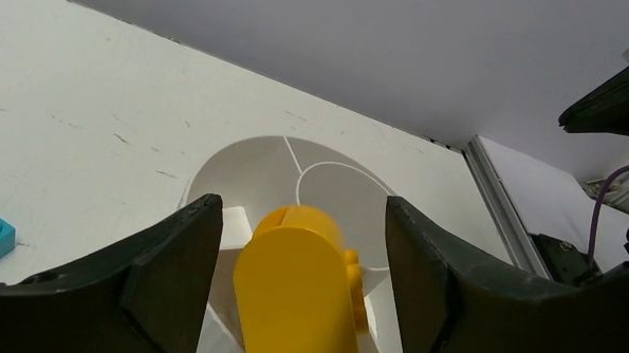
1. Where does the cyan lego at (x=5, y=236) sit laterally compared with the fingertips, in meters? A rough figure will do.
left 0.15
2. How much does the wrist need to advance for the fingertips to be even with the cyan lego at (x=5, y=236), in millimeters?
19
